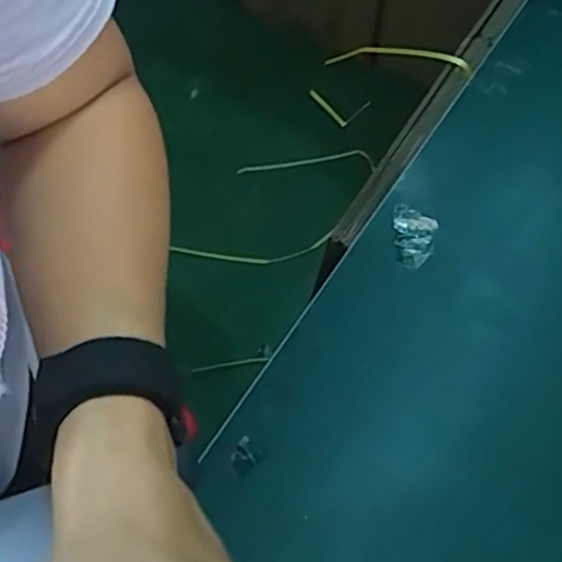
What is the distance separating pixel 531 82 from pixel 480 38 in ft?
0.32

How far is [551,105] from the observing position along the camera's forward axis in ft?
2.93

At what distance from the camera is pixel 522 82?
0.92 m

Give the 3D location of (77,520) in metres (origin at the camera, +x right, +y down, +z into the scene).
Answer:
(-0.062, 0.072, 0.202)

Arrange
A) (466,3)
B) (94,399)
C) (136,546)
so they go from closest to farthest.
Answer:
(136,546) < (94,399) < (466,3)

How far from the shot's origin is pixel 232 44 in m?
2.10

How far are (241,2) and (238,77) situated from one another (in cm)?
22.6

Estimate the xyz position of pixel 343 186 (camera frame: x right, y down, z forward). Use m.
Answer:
(0.162, -0.247, 1.720)

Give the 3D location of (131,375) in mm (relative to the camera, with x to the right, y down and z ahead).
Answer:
(-53, 34, 235)

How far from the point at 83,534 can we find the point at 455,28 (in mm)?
1776

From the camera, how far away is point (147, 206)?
1.012 feet

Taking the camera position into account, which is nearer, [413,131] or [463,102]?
[413,131]

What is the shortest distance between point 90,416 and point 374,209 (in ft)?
1.76

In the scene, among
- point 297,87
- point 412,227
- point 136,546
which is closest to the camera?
point 136,546

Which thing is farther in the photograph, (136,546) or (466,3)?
(466,3)

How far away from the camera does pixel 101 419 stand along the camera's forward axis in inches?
8.74

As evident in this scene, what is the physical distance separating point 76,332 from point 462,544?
46.3 centimetres

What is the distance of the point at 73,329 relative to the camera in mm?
255

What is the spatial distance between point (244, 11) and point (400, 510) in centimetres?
174.7

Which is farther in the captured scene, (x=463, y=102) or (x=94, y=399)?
(x=463, y=102)

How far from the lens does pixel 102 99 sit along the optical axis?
31.9 centimetres

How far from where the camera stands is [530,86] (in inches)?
35.91

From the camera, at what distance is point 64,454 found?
0.719ft
